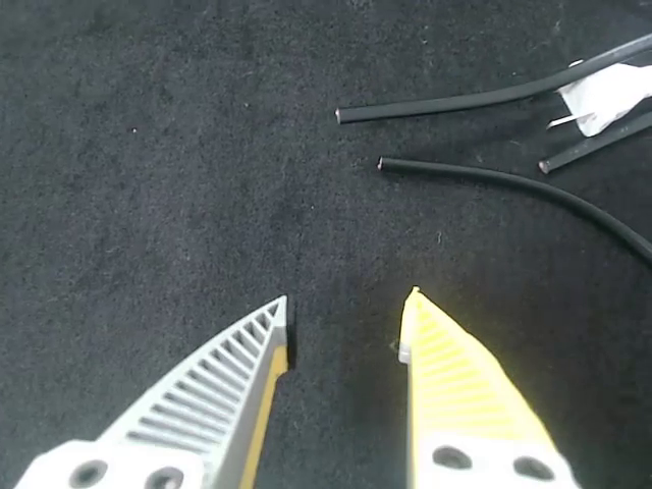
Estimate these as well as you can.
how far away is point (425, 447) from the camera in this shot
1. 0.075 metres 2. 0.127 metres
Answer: 1
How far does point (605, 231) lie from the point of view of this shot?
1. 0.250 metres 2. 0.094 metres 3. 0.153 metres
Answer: 3
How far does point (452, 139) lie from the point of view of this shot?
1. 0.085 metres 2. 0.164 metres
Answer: 2
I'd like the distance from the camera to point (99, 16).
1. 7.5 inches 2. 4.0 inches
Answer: 1
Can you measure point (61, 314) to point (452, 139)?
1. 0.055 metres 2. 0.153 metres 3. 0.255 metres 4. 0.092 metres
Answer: 2
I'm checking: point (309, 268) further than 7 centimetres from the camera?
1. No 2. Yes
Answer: 2
